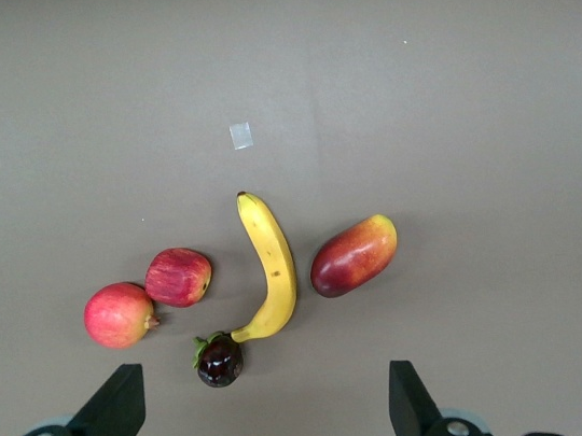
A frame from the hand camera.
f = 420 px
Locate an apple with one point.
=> <179, 278>
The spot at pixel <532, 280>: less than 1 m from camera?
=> yes
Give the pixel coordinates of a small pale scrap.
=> <239, 135>
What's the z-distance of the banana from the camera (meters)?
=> approximately 0.506 m
